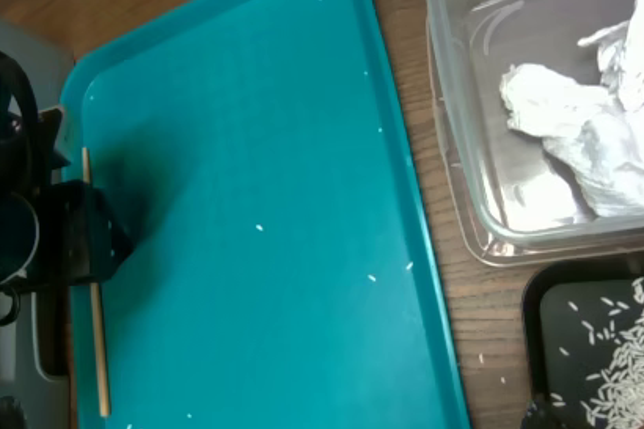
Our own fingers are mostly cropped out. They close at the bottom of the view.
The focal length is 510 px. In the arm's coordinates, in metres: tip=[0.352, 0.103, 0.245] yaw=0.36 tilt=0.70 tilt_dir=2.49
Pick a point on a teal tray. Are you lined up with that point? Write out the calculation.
Teal tray: at (286, 393)
Where the gripper would land if it went straight down: (435, 350)
Error right in the picture ~ -0.102 m
Error up in the picture ~ -0.033 m
Picture right, in the arm's axes = (cos(yaw), sin(yaw)) = (cos(0.36), sin(0.36)) = (0.936, 0.352)
Picture up, in the arm's axes = (-sin(yaw), cos(yaw)) = (-0.352, 0.936)
Move = error right * picture right + error up * picture up = -0.102 * (0.936, 0.352) + (-0.033) * (-0.352, 0.936) = (-0.084, -0.067) m
Goal = tip + move = (0.352, 0.103) + (-0.084, -0.067) = (0.268, 0.036) m
Distance to move = sqrt((-0.084)**2 + (-0.067)**2) = 0.107 m
Lined up (within 0.02 m)? 0.107 >= 0.02, so no
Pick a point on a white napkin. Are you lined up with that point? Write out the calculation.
White napkin: at (632, 129)
Where the gripper would land if it went straight down: (435, 350)
Error right in the picture ~ 0.106 m
Error up in the picture ~ 0.116 m
Picture right, in the arm's axes = (cos(yaw), sin(yaw)) = (cos(0.36), sin(0.36)) = (0.936, 0.352)
Picture up, in the arm's axes = (-sin(yaw), cos(yaw)) = (-0.352, 0.936)
Move = error right * picture right + error up * picture up = 0.106 * (0.936, 0.352) + 0.116 * (-0.352, 0.936) = (0.058, 0.146) m
Goal = tip + move = (0.352, 0.103) + (0.058, 0.146) = (0.410, 0.249) m
Distance to move = sqrt(0.058**2 + 0.146**2) = 0.157 m
Lined up (within 0.02 m)? 0.157 >= 0.02, so no
